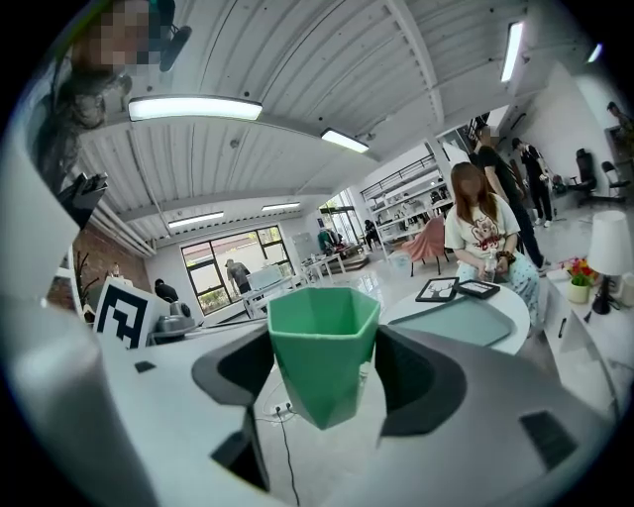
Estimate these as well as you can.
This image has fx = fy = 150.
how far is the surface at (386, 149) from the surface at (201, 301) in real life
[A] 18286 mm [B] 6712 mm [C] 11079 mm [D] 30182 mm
B
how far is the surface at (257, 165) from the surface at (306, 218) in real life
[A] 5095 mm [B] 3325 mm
B
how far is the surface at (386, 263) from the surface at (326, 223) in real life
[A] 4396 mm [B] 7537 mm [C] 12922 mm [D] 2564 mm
D
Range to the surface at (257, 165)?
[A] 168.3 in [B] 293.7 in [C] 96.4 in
C
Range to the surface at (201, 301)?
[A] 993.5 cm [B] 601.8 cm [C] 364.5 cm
C
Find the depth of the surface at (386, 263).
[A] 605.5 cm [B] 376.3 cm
B
